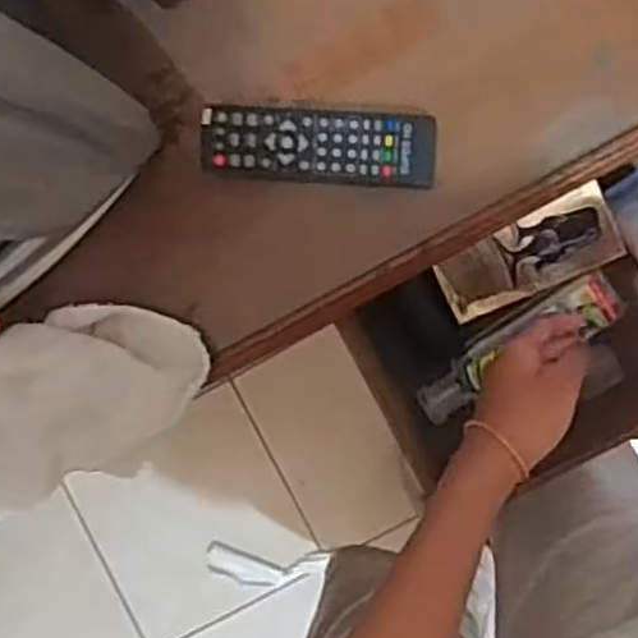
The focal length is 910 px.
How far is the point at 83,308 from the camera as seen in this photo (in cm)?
60.2

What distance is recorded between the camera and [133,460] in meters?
0.62

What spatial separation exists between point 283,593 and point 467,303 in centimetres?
79.8

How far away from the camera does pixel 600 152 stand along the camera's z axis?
1.851ft

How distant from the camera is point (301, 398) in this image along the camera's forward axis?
1.35 metres

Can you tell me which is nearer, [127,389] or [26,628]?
[127,389]

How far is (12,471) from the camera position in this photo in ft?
2.08

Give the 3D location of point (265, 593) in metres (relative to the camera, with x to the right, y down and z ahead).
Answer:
(-0.077, 0.398, 1.350)

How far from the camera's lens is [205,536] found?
136.1 centimetres

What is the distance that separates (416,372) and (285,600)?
28.46 inches

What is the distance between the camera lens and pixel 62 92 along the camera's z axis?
0.42 m

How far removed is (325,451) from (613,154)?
85.8 centimetres

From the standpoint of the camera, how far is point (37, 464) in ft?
2.06

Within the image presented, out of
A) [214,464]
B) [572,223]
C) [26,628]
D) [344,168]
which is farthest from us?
[26,628]

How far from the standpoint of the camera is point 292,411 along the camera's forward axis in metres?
1.35

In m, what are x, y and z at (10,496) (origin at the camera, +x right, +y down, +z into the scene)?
(-0.213, 0.122, 0.646)

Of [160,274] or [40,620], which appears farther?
[40,620]

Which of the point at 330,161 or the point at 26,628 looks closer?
the point at 330,161

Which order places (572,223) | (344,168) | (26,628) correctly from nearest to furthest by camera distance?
(344,168) → (572,223) → (26,628)

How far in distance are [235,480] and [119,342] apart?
77.2cm

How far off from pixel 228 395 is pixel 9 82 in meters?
0.99

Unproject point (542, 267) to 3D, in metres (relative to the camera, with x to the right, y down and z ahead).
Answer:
(0.169, -0.039, 0.679)

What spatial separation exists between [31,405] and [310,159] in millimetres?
242
